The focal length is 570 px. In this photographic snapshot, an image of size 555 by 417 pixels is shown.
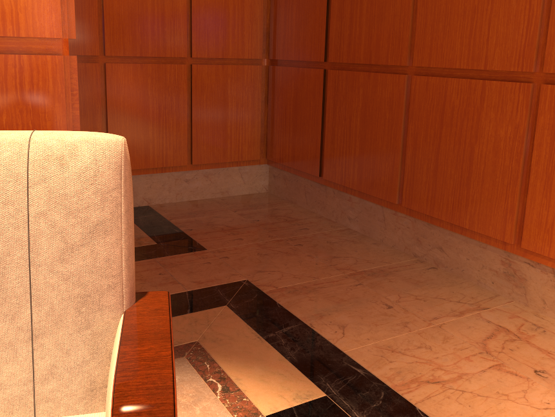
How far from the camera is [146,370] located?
1019 millimetres

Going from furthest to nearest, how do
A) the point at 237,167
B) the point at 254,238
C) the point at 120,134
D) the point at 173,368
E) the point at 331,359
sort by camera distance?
the point at 237,167, the point at 120,134, the point at 254,238, the point at 331,359, the point at 173,368

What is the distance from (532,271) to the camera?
270 centimetres

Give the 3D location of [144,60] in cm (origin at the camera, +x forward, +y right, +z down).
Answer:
(398, -94, -105)

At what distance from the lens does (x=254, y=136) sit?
456cm

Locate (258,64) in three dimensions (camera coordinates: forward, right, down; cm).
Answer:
(444, -15, -113)

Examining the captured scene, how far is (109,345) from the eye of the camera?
1.27 metres

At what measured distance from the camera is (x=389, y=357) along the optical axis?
2.27m

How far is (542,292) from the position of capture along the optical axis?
267 cm

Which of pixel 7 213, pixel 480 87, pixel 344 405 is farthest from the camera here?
pixel 480 87

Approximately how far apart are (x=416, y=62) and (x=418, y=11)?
0.27 meters

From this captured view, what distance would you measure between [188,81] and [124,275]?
3.12 meters

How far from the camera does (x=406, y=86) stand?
3.20m

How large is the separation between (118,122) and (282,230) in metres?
1.39

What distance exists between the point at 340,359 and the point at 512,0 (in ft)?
5.76

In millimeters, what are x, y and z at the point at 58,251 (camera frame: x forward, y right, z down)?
(1208, -461, 90)

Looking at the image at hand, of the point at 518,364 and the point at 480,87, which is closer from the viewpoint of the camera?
the point at 518,364

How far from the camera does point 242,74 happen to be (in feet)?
14.3

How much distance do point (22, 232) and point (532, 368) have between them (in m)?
1.90

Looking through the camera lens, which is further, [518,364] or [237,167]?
[237,167]

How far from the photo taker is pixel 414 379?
6.95 ft

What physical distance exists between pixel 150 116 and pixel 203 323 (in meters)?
2.05
